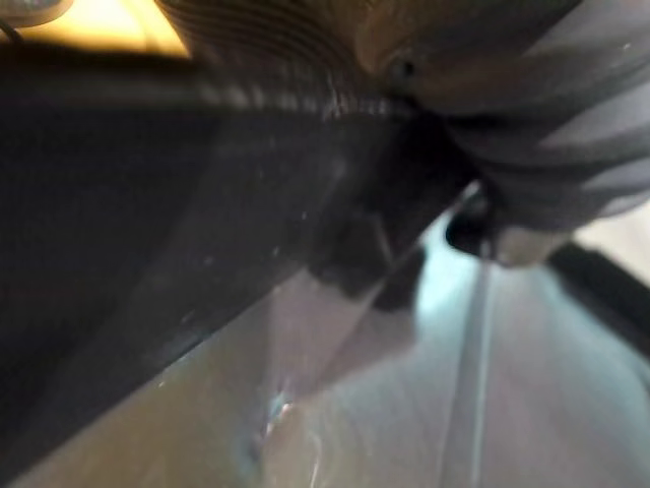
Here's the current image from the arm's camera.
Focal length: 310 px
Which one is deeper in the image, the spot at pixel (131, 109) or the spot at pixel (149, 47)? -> spot at pixel (149, 47)
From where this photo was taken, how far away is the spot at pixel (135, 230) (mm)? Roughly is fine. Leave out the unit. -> 37
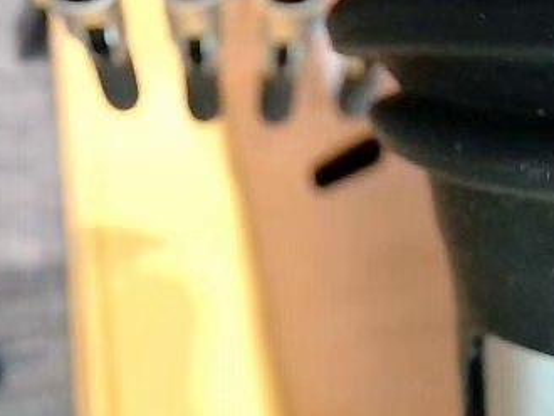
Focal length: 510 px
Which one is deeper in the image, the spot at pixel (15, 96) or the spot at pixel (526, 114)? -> spot at pixel (15, 96)
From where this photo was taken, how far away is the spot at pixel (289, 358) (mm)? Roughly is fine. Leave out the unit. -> 441
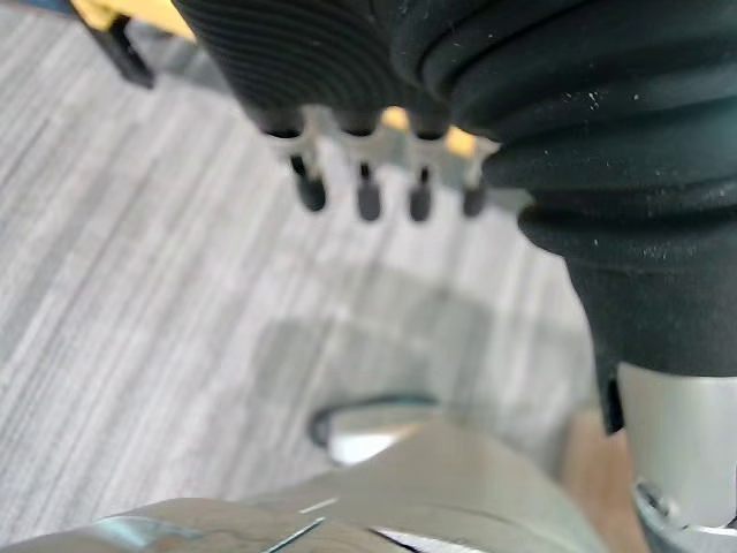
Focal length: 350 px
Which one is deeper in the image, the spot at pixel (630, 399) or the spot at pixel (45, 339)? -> spot at pixel (45, 339)
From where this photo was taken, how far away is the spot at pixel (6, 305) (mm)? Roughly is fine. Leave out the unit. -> 482
